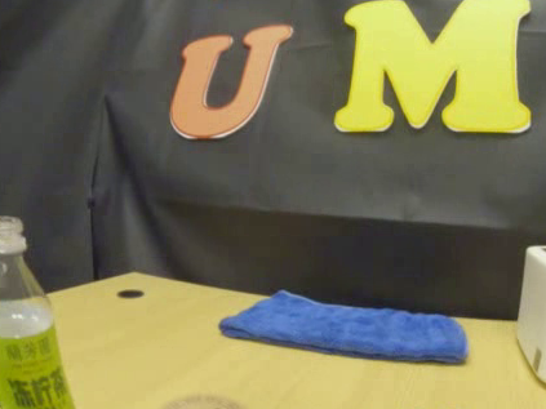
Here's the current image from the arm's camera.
Can you estimate how far the folded blue cloth at (345, 329) is from point (527, 372), in mm? Roughly is fine.

Around 260 millimeters.

Would the folded blue cloth at (345, 329) be more than 300 millimeters from the camera in this shot?

yep

Which of point (525, 319) and point (149, 223) is at the front, depth-wise?

Going with point (525, 319).

Compare the depth of point (243, 392) and point (269, 160); which is closer to the camera?

Pretty sure it's point (243, 392).

Point (235, 78) is how far from the camera, in mm? Roughly is fine.

It's roughly 899 millimeters from the lens.

How far is point (527, 372) from me, looking through this camera, in mm? Roughly is fine.

Point (527, 372) sits about 396 millimeters away.

Guess how far point (191, 259) is from the lens. I need it in mm. Roughly is fine.

Somewhere near 940 millimeters.

